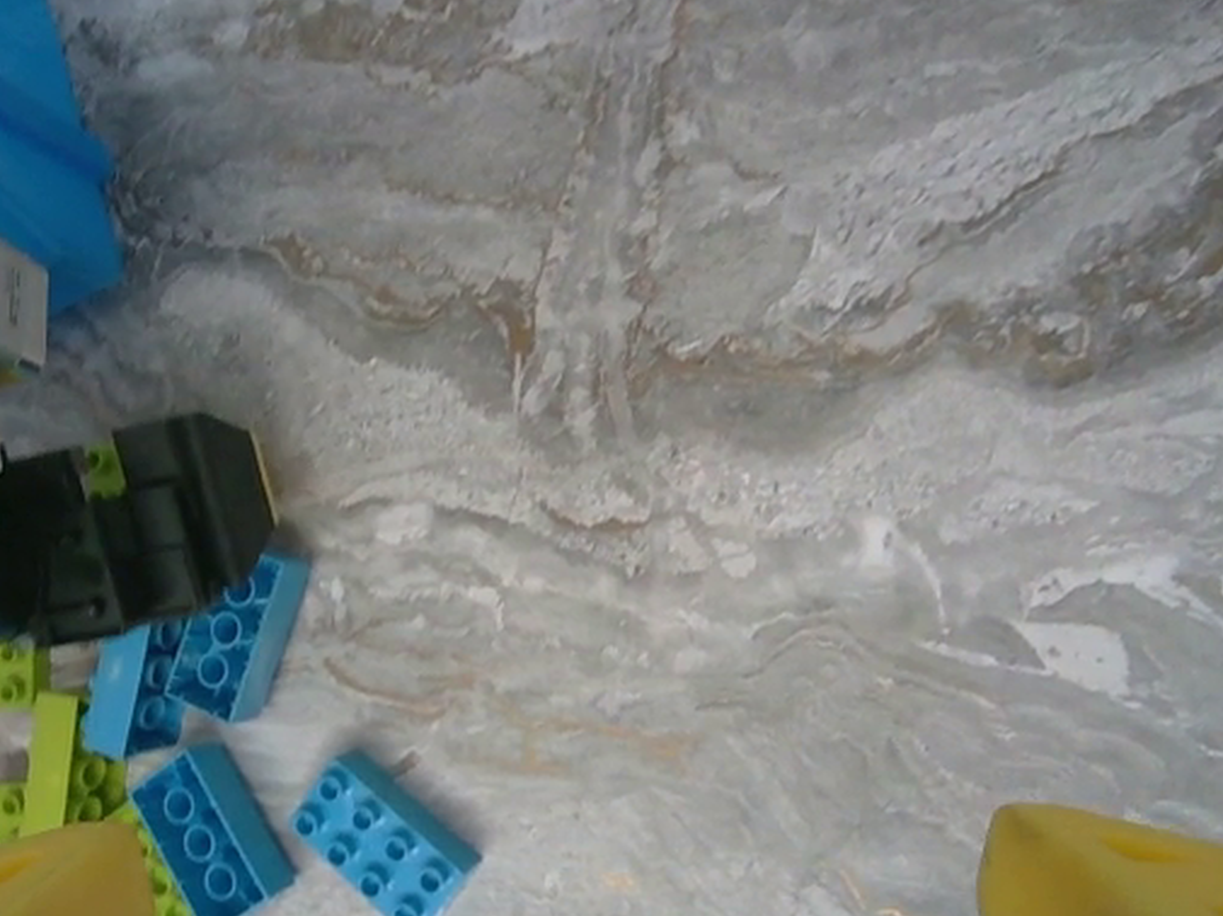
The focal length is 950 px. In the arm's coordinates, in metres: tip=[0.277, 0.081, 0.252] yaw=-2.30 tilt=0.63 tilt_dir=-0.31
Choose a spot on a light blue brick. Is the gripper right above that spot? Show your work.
Light blue brick: at (236, 643)
Spot straight below the gripper: (760, 689)
Offset right in the image ≈ -0.189 m
Offset up in the image ≈ 0.018 m
Image right, in the arm's axes = (cos(yaw), sin(yaw)) = (cos(-2.30), sin(-2.30)) = (-0.666, -0.746)
Image up, in the arm's axes = (-sin(yaw), cos(yaw)) = (0.746, -0.666)
Move = offset right × image right + offset up × image up = -0.189 × (-0.666, -0.746) + 0.018 × (0.746, -0.666) = (0.139, 0.129) m
Goal = tip + move = (0.277, 0.081) + (0.139, 0.129) = (0.416, 0.210) m
Length of the move = √(0.139² + 0.129²) = 0.190 m
Lined up (within 0.02 m)? 0.190 ≥ 0.02, so no
